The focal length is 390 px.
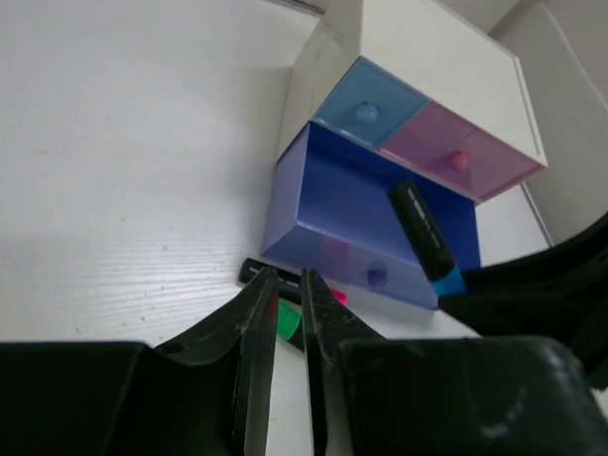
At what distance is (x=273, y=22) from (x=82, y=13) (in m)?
0.24

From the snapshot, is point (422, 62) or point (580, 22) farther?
point (580, 22)

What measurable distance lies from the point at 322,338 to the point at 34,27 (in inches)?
16.75

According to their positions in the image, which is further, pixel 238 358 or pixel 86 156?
pixel 86 156

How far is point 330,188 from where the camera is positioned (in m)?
0.45

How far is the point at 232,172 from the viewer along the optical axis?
0.39 m

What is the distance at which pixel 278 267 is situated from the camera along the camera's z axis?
1.225ft

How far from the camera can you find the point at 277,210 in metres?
0.37

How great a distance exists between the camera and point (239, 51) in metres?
0.47

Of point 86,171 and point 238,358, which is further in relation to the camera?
point 86,171

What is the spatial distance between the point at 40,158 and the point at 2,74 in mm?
84

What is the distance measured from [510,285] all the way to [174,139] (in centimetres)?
31.6

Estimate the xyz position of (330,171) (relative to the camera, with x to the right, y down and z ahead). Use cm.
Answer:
(3.1, -6.7, 45.8)

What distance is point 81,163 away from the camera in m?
0.32

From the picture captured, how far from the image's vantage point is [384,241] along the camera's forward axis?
0.45 m

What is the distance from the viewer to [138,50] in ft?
1.32

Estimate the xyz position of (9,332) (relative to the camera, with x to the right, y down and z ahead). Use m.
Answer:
(-0.194, 0.069, 0.253)

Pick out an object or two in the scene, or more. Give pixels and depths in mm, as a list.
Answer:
- violet-blue drawer [351, 202]: 453 mm
- pink drawer [460, 153]: 378 mm
- light blue drawer [366, 102]: 338 mm
